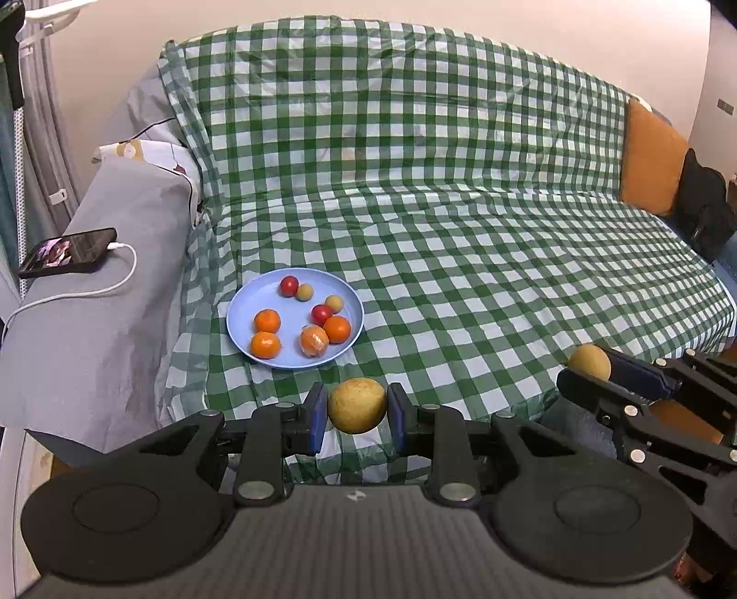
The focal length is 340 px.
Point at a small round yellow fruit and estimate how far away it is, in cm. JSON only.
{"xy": [357, 404], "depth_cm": 13.4}
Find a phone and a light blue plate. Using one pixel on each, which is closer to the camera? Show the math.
Phone: at (80, 252), depth ≈ 30.9 cm
Light blue plate: at (259, 294), depth ≈ 51.1 cm
Compare the depths: 30.9 < 51.1
Answer: phone
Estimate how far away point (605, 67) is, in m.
0.749
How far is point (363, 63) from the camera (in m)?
0.629
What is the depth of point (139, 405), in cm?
30.2
